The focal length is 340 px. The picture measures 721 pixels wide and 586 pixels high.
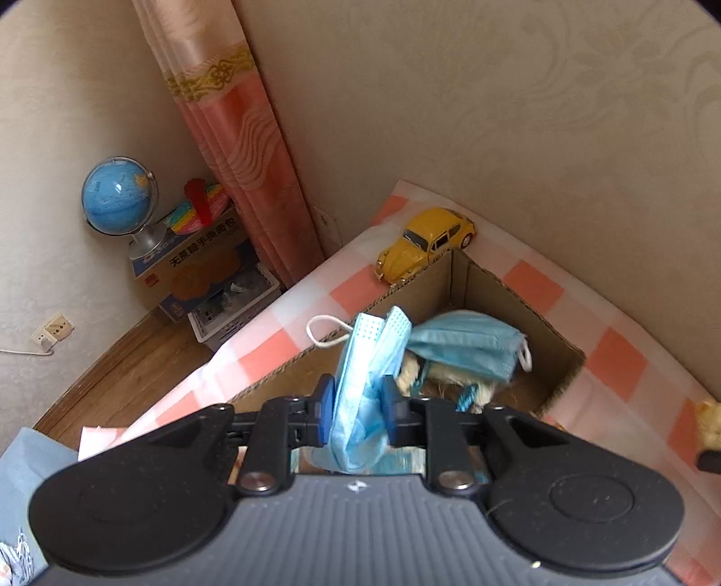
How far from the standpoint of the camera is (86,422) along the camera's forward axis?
914mm

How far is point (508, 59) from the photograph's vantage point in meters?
0.20

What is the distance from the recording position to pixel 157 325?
3.501 feet

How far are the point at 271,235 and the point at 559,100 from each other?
0.65 m

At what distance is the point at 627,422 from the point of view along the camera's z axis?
19.5 centimetres

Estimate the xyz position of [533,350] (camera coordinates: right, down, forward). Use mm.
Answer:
(129, 35, 220)

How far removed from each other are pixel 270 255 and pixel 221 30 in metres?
0.55

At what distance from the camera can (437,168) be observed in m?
0.37

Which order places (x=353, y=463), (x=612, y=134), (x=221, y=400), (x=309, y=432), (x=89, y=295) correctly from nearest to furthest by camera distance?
(x=309, y=432) < (x=353, y=463) < (x=612, y=134) < (x=221, y=400) < (x=89, y=295)

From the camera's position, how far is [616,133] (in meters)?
0.17

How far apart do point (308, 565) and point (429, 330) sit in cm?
19.7

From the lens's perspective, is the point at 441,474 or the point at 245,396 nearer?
the point at 441,474

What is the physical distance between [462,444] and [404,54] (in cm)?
36.0

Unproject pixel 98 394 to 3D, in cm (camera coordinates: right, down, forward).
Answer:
(-99.4, 35.1, 97.3)

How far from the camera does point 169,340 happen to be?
1.06 metres

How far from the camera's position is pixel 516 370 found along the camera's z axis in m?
0.24

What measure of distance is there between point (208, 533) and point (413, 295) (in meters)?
0.22

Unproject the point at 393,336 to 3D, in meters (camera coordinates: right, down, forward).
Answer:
(0.016, 0.015, 0.147)

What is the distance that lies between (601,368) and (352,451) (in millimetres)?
235

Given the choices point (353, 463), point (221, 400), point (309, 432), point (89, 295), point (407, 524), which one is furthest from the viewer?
point (89, 295)

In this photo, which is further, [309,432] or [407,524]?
[309,432]

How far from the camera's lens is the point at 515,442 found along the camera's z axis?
0.237 ft

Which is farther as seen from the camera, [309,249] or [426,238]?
[309,249]
